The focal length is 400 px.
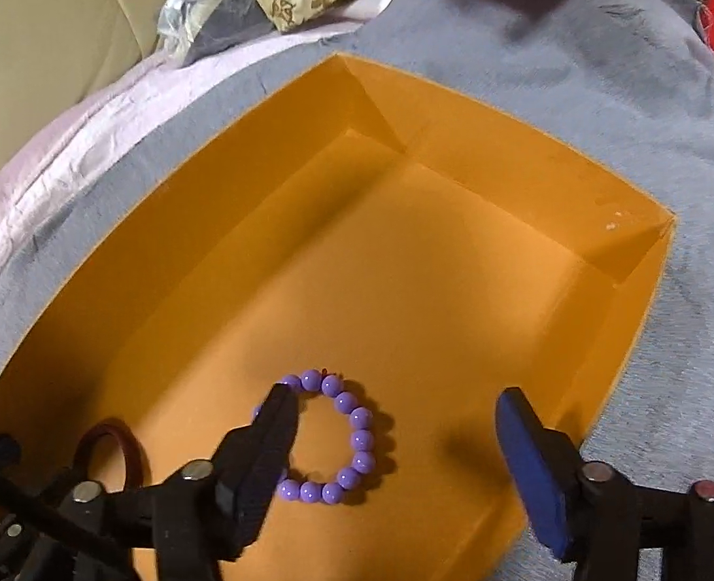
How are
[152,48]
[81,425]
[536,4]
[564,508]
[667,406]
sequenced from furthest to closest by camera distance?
1. [152,48]
2. [536,4]
3. [81,425]
4. [667,406]
5. [564,508]

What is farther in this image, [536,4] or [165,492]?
[536,4]

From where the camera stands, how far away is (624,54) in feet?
0.856

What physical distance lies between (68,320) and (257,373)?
10.2 centimetres

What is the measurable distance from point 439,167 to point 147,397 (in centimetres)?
20.4

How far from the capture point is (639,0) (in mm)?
254

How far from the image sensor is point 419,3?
32.7 cm

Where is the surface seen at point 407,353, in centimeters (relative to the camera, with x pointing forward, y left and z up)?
(17.7, -2.2, -2.8)

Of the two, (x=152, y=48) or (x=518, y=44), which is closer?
(x=518, y=44)

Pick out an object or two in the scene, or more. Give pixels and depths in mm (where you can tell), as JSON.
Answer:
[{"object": "purple bead bracelet", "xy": [331, 441]}, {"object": "orange box", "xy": [635, 322], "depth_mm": 116}]

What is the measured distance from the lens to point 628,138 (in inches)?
9.34

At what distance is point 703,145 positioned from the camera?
228 mm

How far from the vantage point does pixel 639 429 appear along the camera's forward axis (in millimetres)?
148

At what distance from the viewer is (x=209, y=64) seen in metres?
0.366

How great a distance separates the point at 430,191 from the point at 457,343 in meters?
0.091

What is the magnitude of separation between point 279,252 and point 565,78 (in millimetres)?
283

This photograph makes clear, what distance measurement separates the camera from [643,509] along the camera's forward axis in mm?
59

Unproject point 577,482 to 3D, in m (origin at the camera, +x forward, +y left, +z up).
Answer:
(0.067, -0.045, -0.040)
